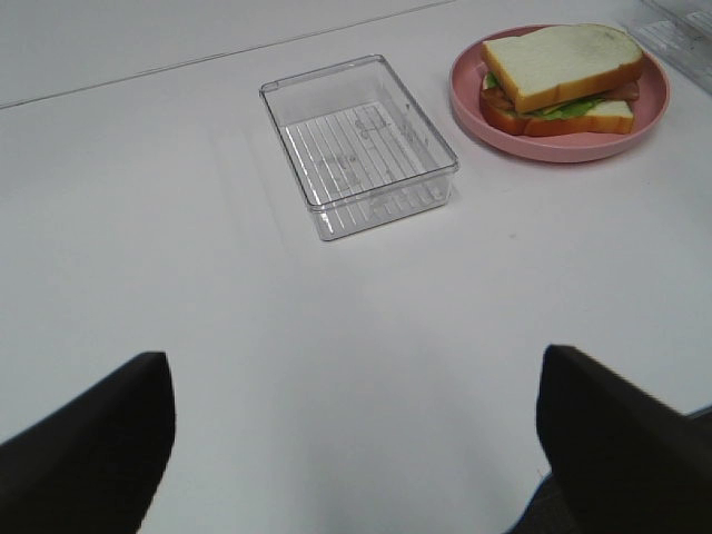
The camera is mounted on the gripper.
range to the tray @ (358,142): 0.56 m.
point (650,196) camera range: 0.48 m.
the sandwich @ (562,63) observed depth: 0.52 m.
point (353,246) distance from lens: 0.47 m.
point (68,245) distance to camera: 0.49 m.
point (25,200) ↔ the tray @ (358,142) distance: 0.33 m.
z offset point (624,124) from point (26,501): 0.45 m.
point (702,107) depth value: 0.56 m.
